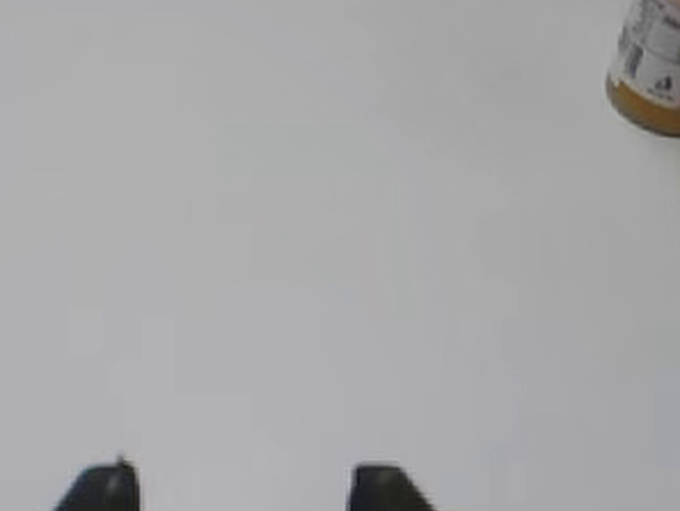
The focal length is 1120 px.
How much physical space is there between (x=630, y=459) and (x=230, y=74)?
0.792 ft

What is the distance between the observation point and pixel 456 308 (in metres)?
0.429

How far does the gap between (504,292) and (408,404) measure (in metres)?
0.064

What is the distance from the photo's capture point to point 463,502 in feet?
1.243

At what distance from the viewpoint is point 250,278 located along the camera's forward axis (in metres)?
0.435

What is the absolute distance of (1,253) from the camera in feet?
1.436

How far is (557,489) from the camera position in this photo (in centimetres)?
38.3

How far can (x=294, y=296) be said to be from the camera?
0.430 m

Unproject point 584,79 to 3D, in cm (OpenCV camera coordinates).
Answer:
(10.7, -7.8, 51.3)

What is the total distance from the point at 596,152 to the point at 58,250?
0.744 feet

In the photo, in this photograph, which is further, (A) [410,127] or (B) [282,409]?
(A) [410,127]

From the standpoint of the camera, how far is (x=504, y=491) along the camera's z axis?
0.382m

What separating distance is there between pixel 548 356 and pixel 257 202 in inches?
5.13

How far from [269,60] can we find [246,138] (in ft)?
0.170

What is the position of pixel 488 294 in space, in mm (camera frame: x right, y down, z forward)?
(56, 15, 435)

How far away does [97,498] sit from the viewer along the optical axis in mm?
107

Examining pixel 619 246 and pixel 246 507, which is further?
pixel 619 246

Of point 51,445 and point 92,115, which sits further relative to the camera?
point 92,115

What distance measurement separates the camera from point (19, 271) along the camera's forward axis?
1.418ft

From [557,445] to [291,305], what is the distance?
0.353 ft

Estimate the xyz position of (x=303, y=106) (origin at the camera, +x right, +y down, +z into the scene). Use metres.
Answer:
(-0.016, -0.066, 0.497)
